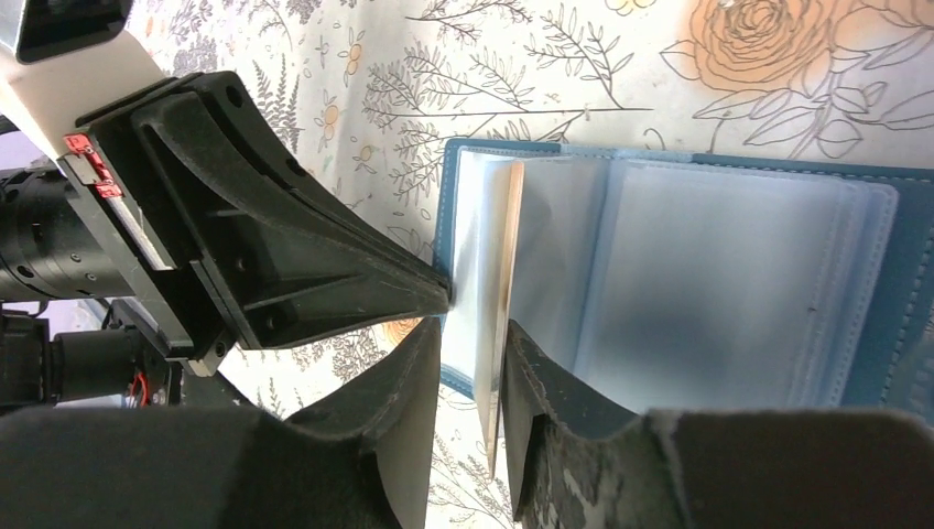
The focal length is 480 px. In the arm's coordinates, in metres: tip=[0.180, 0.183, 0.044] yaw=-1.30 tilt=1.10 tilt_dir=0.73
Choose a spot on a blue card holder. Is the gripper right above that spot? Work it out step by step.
Blue card holder: at (890, 344)
Spot straight below the gripper: (538, 322)
Offset right in the picture ~ 0.100 m
Offset up in the picture ~ -0.002 m
Picture right, in the arm's axes = (cos(yaw), sin(yaw)) = (cos(-1.30), sin(-1.30)) = (0.267, -0.964)
Picture up, in the arm's axes = (-sin(yaw), cos(yaw)) = (0.964, 0.267)
Move = offset right * picture right + offset up * picture up = 0.100 * (0.267, -0.964) + (-0.002) * (0.964, 0.267) = (0.025, -0.097) m
Goal = tip + move = (0.180, 0.183) + (0.025, -0.097) = (0.205, 0.086) m
Length of the move = sqrt(0.025**2 + (-0.097)**2) = 0.100 m
Lined up (within 0.02 m)? 0.100 >= 0.02, so no
